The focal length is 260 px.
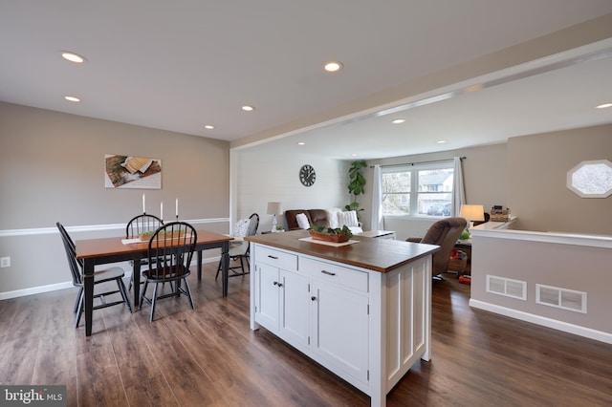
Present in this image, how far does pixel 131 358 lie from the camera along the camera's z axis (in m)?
2.07

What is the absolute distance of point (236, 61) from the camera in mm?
2186

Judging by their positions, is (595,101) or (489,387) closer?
(489,387)

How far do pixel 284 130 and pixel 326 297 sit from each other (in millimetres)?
2851

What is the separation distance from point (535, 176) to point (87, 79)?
6.37 m

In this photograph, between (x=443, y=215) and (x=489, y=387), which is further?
(x=443, y=215)

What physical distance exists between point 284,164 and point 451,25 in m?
4.81

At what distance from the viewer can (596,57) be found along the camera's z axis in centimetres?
168

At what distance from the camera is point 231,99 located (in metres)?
3.03

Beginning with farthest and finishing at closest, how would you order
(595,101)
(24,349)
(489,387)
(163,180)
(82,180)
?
(163,180), (82,180), (595,101), (24,349), (489,387)

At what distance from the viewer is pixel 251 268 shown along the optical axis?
101 inches

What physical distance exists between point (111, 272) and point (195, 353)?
1.44 metres

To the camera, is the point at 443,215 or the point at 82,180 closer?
the point at 82,180

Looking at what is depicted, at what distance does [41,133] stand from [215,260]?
3.17 meters

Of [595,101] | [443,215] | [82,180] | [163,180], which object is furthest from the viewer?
[443,215]

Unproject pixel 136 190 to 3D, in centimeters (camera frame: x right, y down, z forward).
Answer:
(-275, -21, 416)

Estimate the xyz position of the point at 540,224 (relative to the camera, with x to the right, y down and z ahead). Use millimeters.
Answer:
(3980, 365, 4352)

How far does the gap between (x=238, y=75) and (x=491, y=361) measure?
3.27 m

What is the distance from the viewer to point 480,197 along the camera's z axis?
553 cm

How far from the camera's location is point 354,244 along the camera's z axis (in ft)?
7.20

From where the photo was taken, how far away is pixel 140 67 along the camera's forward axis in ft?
7.48

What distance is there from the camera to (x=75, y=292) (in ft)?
11.5

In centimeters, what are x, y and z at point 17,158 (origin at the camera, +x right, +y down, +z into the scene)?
(-367, -58, 327)
